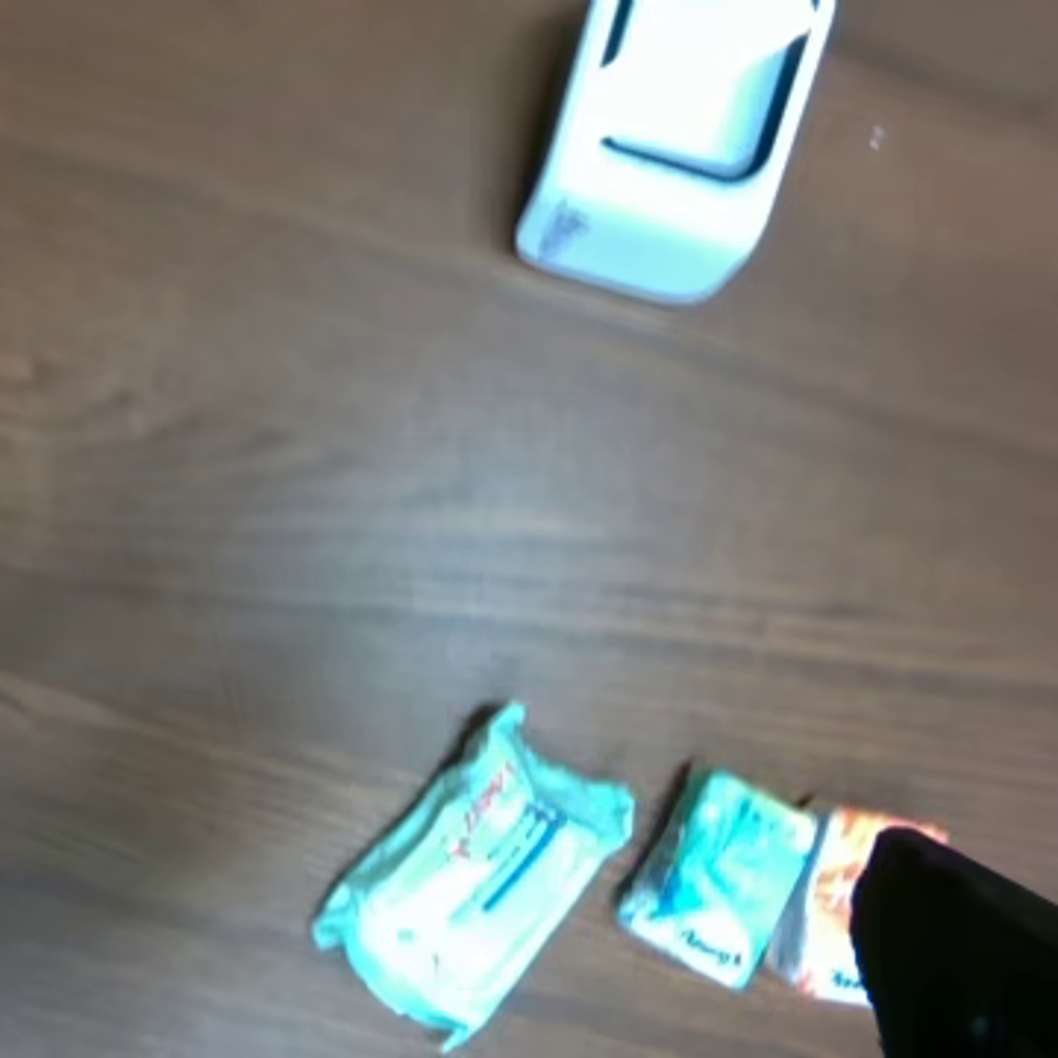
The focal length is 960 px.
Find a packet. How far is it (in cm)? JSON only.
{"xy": [445, 909], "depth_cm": 36.6}
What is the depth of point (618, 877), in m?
0.400
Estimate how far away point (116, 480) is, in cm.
38.7
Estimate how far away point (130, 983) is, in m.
0.371
